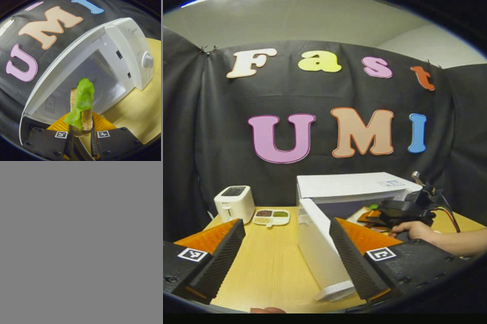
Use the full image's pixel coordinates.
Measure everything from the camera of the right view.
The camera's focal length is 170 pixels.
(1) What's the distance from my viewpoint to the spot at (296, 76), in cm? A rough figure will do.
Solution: around 65 cm
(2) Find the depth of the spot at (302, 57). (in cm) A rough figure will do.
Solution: around 63 cm
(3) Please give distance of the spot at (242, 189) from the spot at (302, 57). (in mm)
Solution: around 766 mm
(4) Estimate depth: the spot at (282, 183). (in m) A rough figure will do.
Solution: around 0.77 m
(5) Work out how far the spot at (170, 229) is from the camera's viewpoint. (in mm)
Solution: around 433 mm
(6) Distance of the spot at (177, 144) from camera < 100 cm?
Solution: yes
